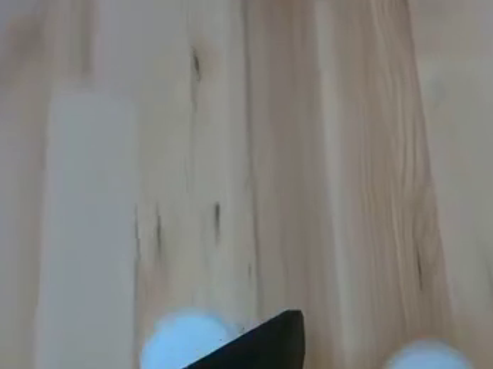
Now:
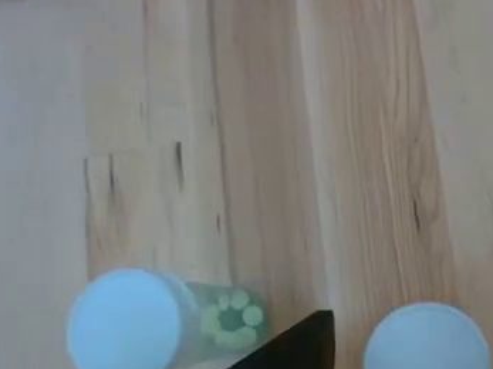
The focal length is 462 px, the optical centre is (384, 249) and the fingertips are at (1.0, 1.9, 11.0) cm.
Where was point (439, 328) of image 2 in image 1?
[438, 364]
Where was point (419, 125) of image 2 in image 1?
[423, 193]
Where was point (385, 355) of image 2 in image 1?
out of view
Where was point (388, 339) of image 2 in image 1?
out of view
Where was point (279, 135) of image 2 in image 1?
[303, 198]
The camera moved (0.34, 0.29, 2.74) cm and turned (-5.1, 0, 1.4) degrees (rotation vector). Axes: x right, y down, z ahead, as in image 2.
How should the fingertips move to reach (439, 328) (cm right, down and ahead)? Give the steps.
Same point in image 1: (438, 364)
Lens distortion: small
Corrected for the turn = (438, 364) rotated by (5.1, 0, -1.4) degrees = (439, 320)
Shift in y = 320 - 328 = -8 px, too small to triangulate
Depth ≈ 9.4 cm
Right of the camera = (x - centre x) · depth / focal length = (439 - 384) · 9.4 / 462 = 1.1 cm
Down from the camera = (y - centre y) · depth / focal length = (328 - 249) · 9.4 / 462 = 1.6 cm
From the fingertips = (right, down, depth) - fingertips = (1.1, 1.6, 9.4) - (1.0, 1.9, 11.0) = (0.1, -0.3, -1.6) cm
Between the fingers? yes
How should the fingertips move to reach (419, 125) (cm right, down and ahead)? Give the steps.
Same point in image 1: (423, 193)
Lens distortion: small
Corrected for the turn = (423, 193) rotated by (5.1, 0, -1.4) degrees = (422, 150)
Shift in y = 150 - 125 = 25 px
Pixels from centre = 150 - 249 = -99 px
Depth = (focal length · move down - pixels from centre · move ahead) / shift = (462 · 0.29 - (-99) · 2.74) / 25 = (133.98 - (-271.26)) / 25 = 405.24 / 25 = 16.2 cm
Right of the camera = (x - centre x) · depth / focal length = (419 - 384) · 16.2 / 462 = 1.2 cm
Down from the camera = (y - centre y) · depth / focal length = (125 - 249) · 16.2 / 462 = -4.3 cm
From the fingertips = (right, down, depth) - fingertips = (1.2, -4.3, 16.2) - (1.0, 1.9, 11.0) = (0.2, -6.2, 5.2) cm
Between the fingers? no
